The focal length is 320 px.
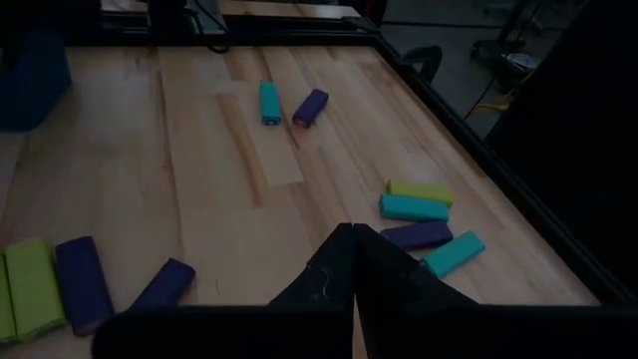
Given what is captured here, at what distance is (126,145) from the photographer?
1.164 ft

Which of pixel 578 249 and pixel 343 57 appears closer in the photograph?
pixel 578 249

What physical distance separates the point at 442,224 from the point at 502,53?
2988 mm

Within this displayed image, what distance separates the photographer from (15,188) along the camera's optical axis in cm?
29.5

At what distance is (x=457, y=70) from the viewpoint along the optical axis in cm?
257.6

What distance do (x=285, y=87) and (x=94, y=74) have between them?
0.26 m

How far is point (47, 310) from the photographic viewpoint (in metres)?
0.22

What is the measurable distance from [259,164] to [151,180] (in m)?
0.11

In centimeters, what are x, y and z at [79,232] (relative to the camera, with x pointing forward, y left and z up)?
(28.0, 21.2, -4.4)

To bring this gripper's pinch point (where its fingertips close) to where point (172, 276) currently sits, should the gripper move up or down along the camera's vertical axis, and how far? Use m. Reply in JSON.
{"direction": "down", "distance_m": 0.057}

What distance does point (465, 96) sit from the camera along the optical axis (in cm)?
232.3

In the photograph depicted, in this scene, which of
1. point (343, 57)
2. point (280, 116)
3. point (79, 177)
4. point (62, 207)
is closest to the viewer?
point (62, 207)

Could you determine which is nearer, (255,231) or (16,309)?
(16,309)

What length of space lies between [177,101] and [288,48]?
0.775ft

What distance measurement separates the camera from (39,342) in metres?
0.22

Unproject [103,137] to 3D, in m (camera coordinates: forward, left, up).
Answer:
(0.356, 0.243, 0.050)

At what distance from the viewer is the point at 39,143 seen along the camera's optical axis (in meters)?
0.34

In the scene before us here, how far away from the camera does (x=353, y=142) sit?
1.417ft

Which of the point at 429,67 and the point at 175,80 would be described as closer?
the point at 175,80

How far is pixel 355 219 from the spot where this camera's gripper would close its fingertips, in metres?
0.24

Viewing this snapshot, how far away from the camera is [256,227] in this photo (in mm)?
318

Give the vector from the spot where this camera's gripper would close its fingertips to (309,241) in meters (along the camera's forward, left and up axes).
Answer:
(0.209, 0.022, -0.040)

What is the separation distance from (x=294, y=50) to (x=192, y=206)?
1.197 ft

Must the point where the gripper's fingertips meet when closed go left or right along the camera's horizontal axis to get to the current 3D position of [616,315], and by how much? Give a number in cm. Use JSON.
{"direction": "right", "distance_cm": 2.1}

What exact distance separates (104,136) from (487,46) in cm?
317.3

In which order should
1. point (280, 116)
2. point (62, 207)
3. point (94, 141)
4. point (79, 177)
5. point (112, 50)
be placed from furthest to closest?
point (112, 50) → point (280, 116) → point (94, 141) → point (79, 177) → point (62, 207)

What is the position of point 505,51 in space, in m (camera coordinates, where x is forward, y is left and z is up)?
(2.744, -1.581, 1.121)
